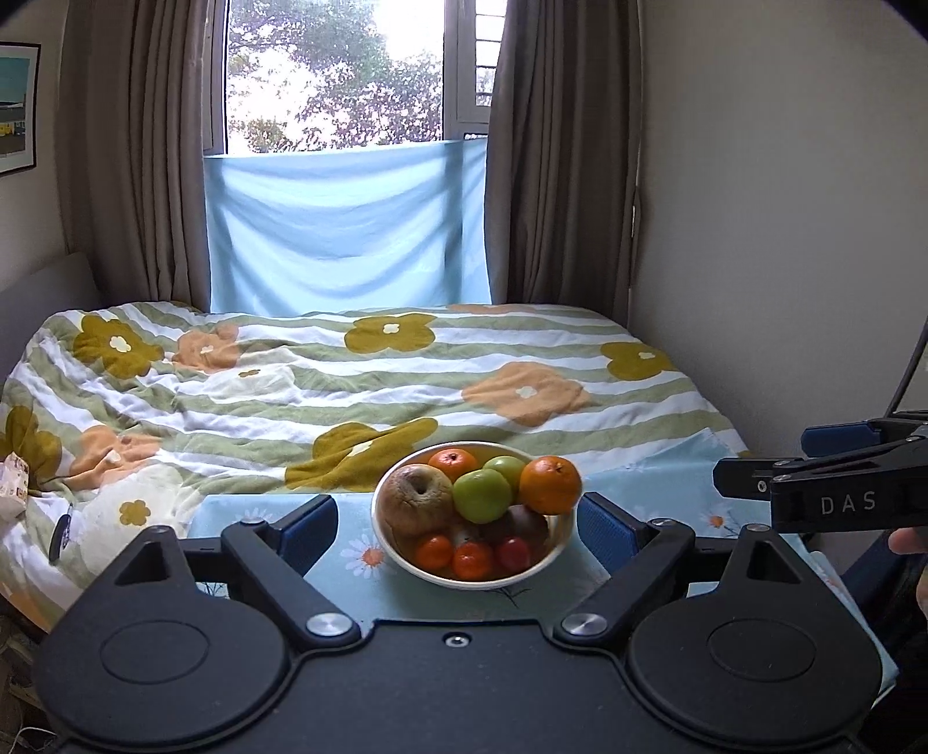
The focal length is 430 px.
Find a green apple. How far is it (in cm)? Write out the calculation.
Position in the image: (481, 493)
Opposite edges: (455, 505), (510, 487)
Size in pixels = √((510 − 455)² + (505 − 487)²) = 58 px
Real size ≈ 5.3 cm
Depth = focal length × real size ÷ size in pixels = 430 × 5.3 ÷ 58 = 39.3 cm
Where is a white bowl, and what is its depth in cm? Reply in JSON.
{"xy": [562, 525], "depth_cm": 40.1}
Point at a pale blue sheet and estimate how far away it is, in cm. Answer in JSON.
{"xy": [369, 226], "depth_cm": 153.9}
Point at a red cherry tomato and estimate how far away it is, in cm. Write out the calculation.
Position in the image: (471, 564)
Opposite edges: (452, 561), (493, 561)
Size in pixels = 493 − 452 = 41 px
Real size ≈ 3.6 cm
Depth = focal length × real size ÷ size in pixels = 430 × 3.6 ÷ 41 = 37.8 cm
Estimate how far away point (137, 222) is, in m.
1.171
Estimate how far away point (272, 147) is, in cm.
133.7
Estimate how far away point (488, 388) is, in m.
1.026
